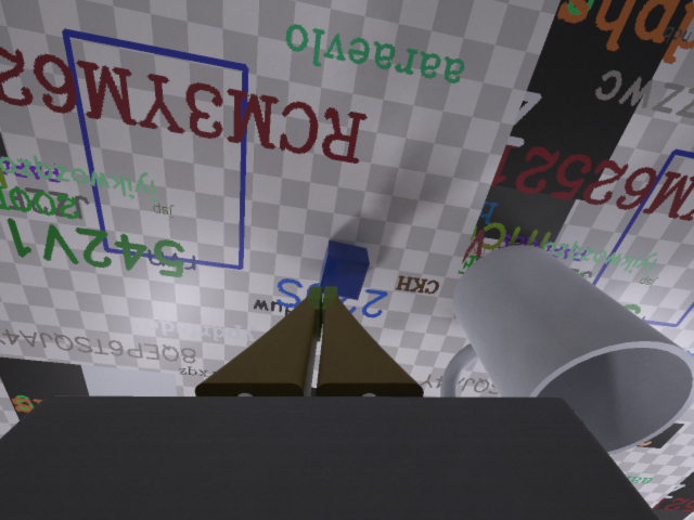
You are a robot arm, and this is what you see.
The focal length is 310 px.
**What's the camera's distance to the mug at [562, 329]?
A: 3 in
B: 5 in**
B: 5 in

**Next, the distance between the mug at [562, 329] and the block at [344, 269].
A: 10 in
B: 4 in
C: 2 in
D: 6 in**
B: 4 in

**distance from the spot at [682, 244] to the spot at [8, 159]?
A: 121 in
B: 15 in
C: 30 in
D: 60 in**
B: 15 in

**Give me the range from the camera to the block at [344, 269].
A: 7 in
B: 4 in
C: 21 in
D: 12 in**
A: 7 in

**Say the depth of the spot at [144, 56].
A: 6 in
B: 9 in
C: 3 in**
A: 6 in

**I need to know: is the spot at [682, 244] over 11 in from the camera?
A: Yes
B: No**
B: No

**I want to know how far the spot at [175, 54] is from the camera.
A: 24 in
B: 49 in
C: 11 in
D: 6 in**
D: 6 in

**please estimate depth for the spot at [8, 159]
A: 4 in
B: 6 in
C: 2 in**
B: 6 in

